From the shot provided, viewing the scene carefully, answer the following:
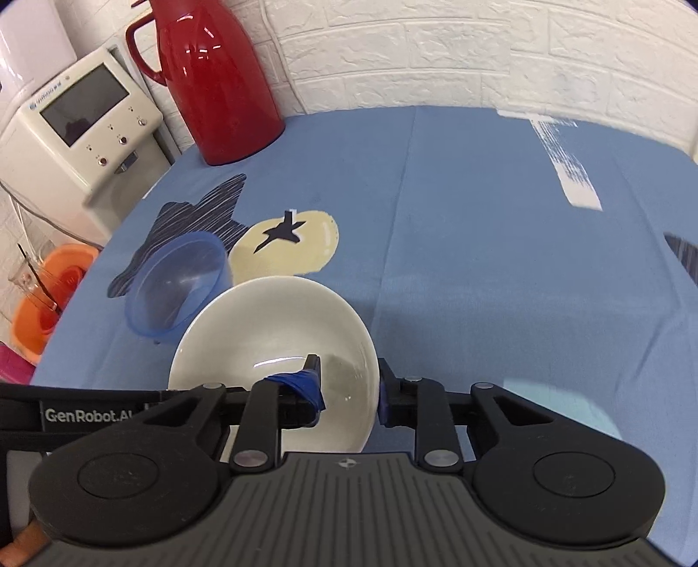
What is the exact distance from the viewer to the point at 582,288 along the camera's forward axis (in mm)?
196

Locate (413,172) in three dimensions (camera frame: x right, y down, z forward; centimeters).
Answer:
(6.5, -11.3, 31.0)

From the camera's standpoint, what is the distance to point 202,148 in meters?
0.42

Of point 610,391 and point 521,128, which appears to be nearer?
point 610,391

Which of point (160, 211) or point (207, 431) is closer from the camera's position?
point (207, 431)

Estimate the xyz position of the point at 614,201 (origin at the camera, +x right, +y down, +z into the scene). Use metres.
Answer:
(0.264, -0.083, 0.235)

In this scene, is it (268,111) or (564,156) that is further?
(268,111)

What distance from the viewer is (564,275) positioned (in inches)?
8.10

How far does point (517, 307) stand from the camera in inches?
7.95

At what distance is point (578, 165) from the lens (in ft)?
0.90

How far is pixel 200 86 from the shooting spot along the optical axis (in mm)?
339

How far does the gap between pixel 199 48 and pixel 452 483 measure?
1.539 feet

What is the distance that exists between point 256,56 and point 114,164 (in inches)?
11.55

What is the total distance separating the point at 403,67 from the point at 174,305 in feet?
1.33

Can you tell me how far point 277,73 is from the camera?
1.362 feet

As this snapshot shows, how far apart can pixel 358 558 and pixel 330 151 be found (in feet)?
1.28

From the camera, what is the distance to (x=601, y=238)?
0.707ft

